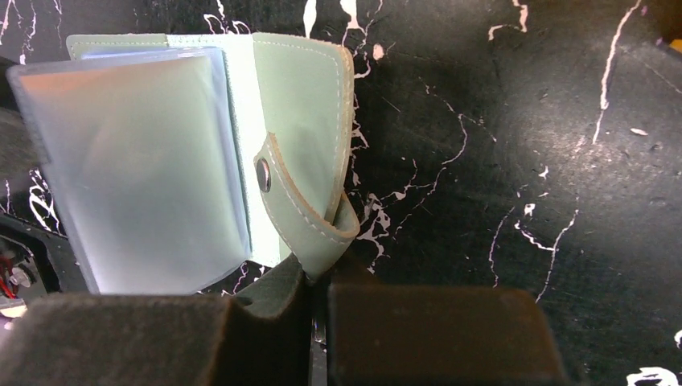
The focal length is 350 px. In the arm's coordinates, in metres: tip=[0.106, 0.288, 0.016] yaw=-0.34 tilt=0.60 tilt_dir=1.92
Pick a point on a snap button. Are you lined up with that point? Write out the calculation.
Snap button: at (261, 164)
Going straight down, the gripper lands at: (327, 232)
Offset right in the picture ≈ 0.003 m
Offset up in the picture ≈ 0.047 m
Picture right, in the arm's axes = (cos(yaw), sin(yaw)) = (cos(-0.34), sin(-0.34)) = (0.943, -0.333)
Picture up, in the arm's axes = (-sin(yaw), cos(yaw)) = (0.333, 0.943)
Move = offset right × picture right + offset up × picture up = 0.003 × (0.943, -0.333) + 0.047 × (0.333, 0.943) = (0.018, 0.043) m
Goal = tip + move = (0.106, 0.288) + (0.018, 0.043) = (0.124, 0.331) m
Distance to move = √(0.018² + 0.043²) = 0.047 m
Lined up (within 0.02 m)? 0.047 ≥ 0.02, so no
